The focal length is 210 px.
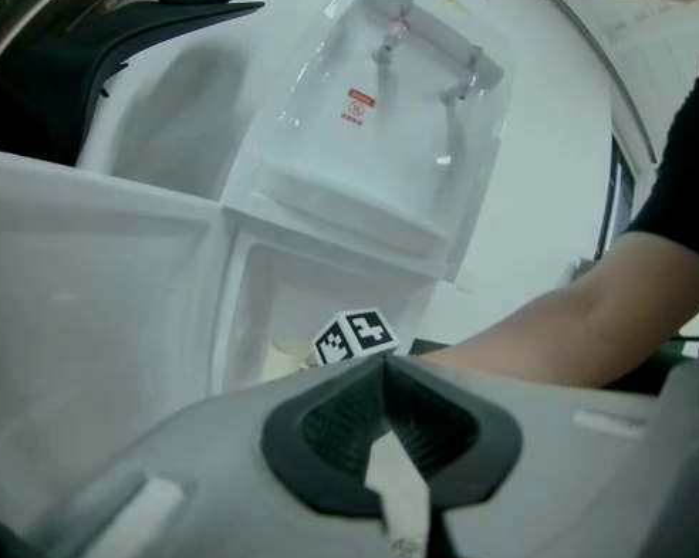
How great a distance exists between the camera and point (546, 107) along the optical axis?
592mm

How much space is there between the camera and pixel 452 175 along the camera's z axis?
0.785 ft

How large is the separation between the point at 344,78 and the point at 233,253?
0.239 metres

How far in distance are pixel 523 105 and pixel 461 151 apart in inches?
36.69

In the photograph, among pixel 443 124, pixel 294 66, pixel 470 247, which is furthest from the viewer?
pixel 470 247

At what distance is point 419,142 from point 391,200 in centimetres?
8.6

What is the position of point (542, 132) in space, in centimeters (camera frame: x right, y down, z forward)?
(90.2, -67.3, 62.9)

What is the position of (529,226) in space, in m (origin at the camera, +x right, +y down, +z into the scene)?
(0.796, -0.217, 0.741)

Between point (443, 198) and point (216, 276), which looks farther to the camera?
point (443, 198)

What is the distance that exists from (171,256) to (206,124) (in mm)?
658

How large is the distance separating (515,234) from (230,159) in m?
1.106

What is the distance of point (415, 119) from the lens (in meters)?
0.214

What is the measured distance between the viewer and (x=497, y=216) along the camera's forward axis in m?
0.706

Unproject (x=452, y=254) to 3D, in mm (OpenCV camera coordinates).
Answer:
(133, -30, 255)

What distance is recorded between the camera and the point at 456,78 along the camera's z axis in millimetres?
193

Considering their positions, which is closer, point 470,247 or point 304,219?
point 304,219

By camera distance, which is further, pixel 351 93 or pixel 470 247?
pixel 470 247

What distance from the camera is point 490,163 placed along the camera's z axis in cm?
22.9

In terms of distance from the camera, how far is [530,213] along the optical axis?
0.727 metres

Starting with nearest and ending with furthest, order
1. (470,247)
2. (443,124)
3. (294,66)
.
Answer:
(294,66) < (443,124) < (470,247)

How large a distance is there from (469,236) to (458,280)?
563mm

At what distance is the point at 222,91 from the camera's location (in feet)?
1.592

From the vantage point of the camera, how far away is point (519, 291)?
82.2 cm
